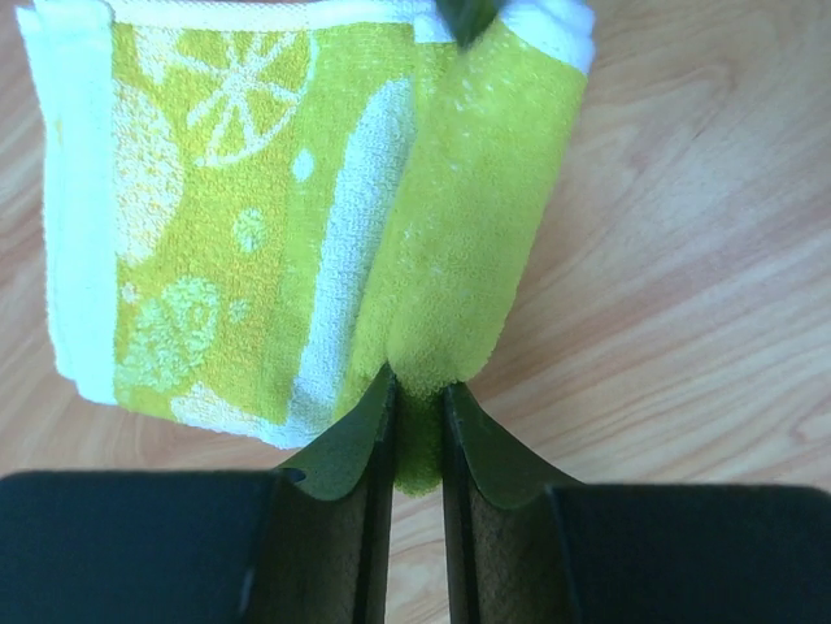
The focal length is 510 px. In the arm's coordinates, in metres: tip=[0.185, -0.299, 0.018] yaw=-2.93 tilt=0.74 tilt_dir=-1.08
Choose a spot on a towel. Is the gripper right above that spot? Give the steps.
Towel: at (295, 194)
Going straight down, the gripper lands at: (420, 385)
Offset right in the picture ≈ -0.035 m
Offset up in the picture ≈ 0.055 m
Picture right, in the arm's axes = (cos(yaw), sin(yaw)) = (cos(-2.93), sin(-2.93)) = (-0.978, -0.210)
Picture up, in the arm's axes = (-sin(yaw), cos(yaw)) = (0.210, -0.978)
Move = offset right × picture right + offset up × picture up = -0.035 × (-0.978, -0.210) + 0.055 × (0.210, -0.978) = (0.046, -0.046) m
New position = tip + move = (0.185, -0.299) + (0.046, -0.046) = (0.231, -0.345) m
Distance to move = √(0.046² + (-0.046)²) = 0.065 m
Lined up (within 0.02 m)? 0.065 ≥ 0.02, so no
